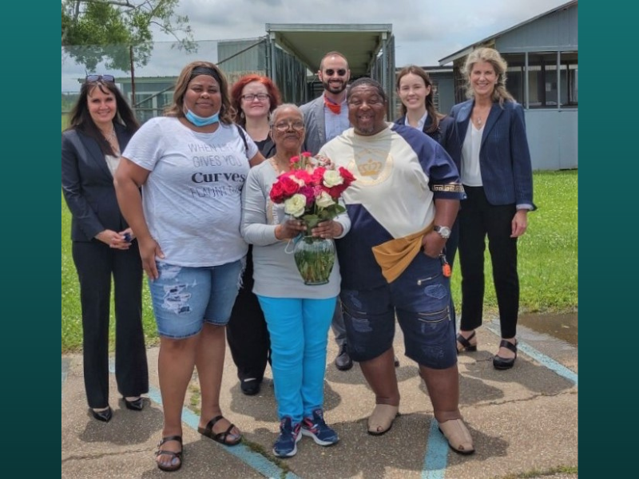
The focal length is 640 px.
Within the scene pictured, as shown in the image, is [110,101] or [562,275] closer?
[110,101]

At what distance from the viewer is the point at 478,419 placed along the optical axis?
398 cm

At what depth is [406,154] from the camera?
11.2ft

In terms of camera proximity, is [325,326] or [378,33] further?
[378,33]

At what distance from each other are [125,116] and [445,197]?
6.92 feet

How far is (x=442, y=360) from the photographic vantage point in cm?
358

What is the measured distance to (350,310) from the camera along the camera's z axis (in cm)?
369

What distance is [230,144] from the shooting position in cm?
352

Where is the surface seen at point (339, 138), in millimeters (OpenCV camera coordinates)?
(112, -578, 3633)

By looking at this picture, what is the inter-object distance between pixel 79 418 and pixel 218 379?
3.55ft

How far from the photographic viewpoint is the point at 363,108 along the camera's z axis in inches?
133

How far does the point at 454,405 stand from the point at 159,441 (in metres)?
1.79

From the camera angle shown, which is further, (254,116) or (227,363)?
(227,363)

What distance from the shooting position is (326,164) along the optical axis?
335 cm

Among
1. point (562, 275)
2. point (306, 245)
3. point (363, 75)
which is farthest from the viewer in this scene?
point (363, 75)

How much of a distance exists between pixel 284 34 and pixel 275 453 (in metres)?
8.76

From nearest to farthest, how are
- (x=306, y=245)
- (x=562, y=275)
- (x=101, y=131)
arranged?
1. (x=306, y=245)
2. (x=101, y=131)
3. (x=562, y=275)

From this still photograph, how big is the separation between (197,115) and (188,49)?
12489 mm

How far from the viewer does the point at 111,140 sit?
13.1 ft

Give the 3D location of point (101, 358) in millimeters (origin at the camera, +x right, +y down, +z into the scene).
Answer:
(-1409, 773, 4113)

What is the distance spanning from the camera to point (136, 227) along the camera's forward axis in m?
3.34

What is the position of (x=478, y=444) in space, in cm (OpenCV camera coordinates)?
(92, 119, 368)

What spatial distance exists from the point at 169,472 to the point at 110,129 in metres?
2.11
